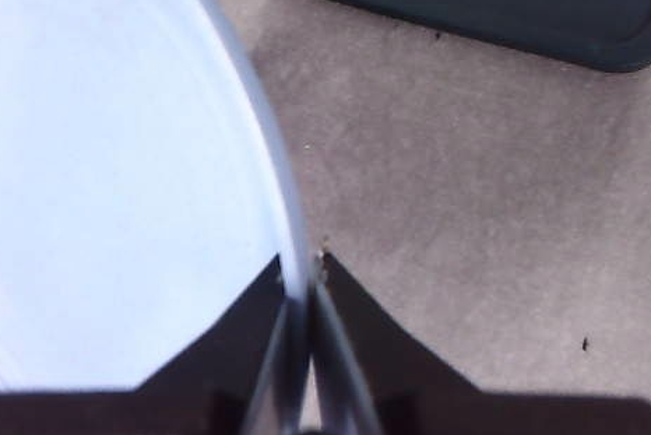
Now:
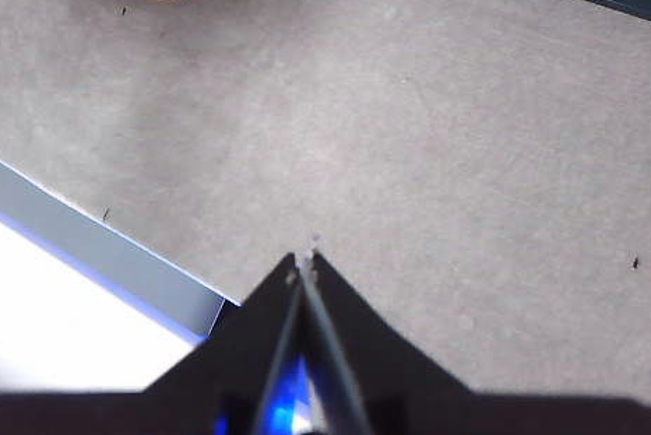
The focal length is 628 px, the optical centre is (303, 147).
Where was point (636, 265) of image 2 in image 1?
[585, 346]
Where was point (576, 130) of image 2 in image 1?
[501, 192]
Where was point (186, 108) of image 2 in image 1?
hidden
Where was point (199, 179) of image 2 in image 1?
hidden
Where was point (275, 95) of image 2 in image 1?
hidden
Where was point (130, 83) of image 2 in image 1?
out of view
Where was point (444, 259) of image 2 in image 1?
hidden
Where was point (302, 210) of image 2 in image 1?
hidden
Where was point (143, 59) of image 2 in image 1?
hidden
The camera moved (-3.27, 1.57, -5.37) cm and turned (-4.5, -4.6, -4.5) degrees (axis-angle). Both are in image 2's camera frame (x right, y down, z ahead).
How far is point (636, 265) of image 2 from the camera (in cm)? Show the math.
Match in image 1: (585, 346)
Lens distortion: small
Without the rotation = (585, 346) rotated by (4.5, 4.6, 4.5) degrees = (625, 323)
Shift in y = 323 - 265 = 58 px
Pixels from centre = 323 - 147 = 176 px
Depth = (focal length * move down - pixels from centre * move ahead) / shift = (628 * 1.57 - 176 * (-5.37)) / 58 = (985.96 - (-945.12)) / 58 = 1931.08 / 58 = 33.3 cm
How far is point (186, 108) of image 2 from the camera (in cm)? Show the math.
Match in image 1: hidden, so can't triangulate
Estimated depth: about 45.8 cm
